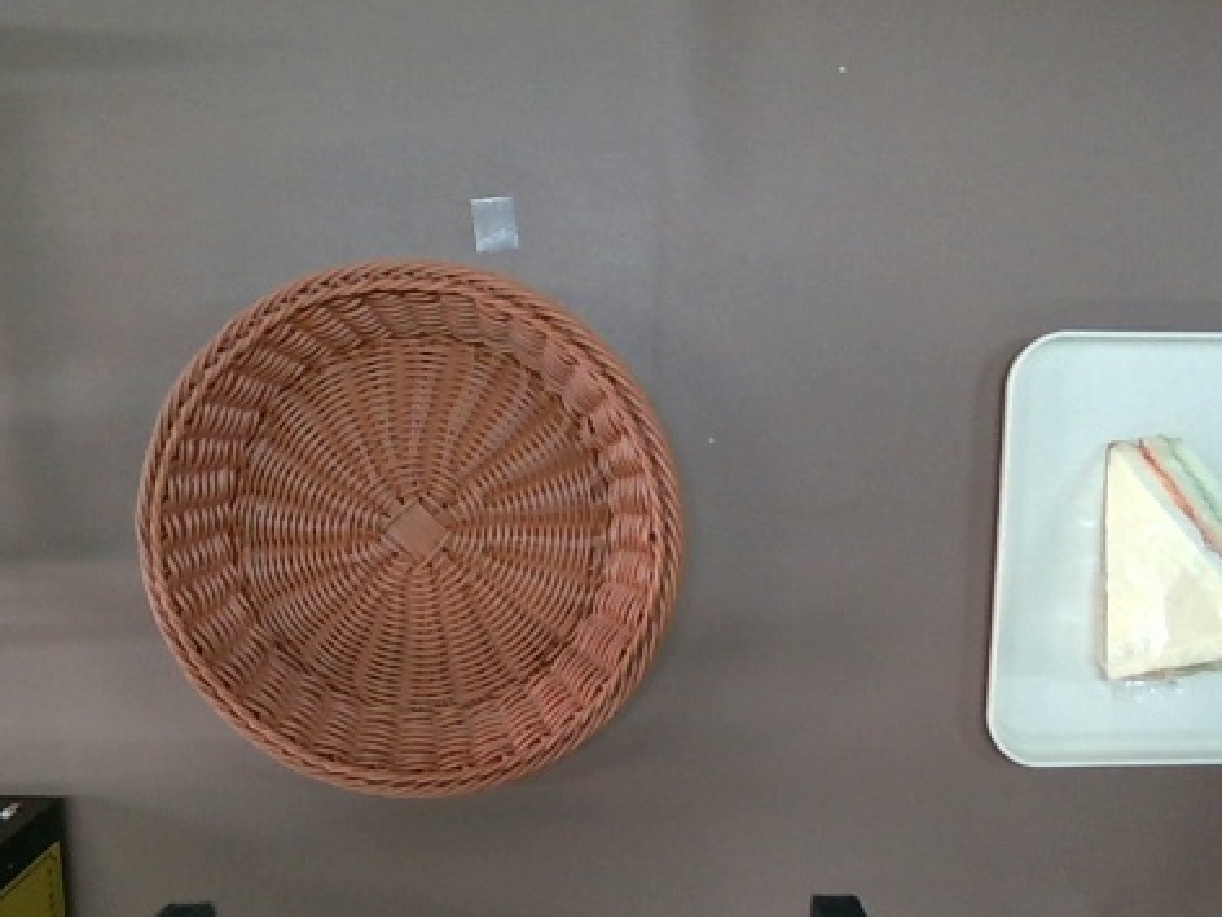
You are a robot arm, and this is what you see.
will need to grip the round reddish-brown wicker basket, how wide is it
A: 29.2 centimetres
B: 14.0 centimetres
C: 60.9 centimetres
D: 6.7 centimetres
A: 29.2 centimetres
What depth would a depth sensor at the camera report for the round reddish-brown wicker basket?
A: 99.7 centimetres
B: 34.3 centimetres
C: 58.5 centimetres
C: 58.5 centimetres
